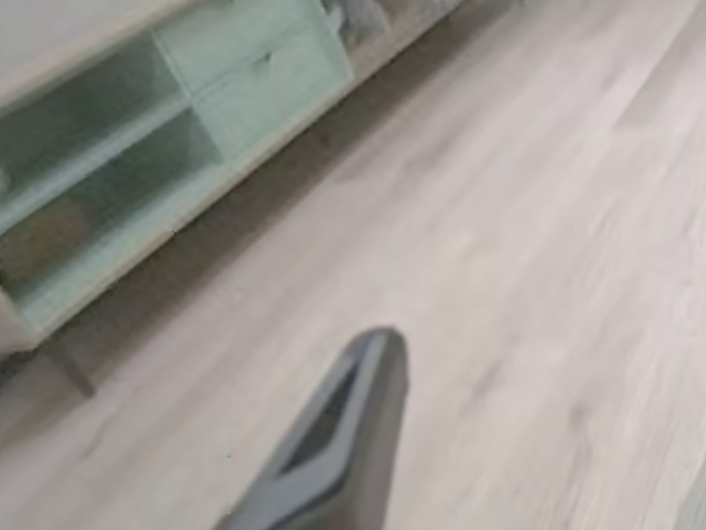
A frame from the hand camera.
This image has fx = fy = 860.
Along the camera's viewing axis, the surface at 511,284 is 1.29 m out.
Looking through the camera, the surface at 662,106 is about 1.56 m away.
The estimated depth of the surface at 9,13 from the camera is 1.98 m.
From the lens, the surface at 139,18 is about 1.74 m away.
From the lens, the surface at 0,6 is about 1.96 m away.
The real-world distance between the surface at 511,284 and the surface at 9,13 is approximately 1.27 m.
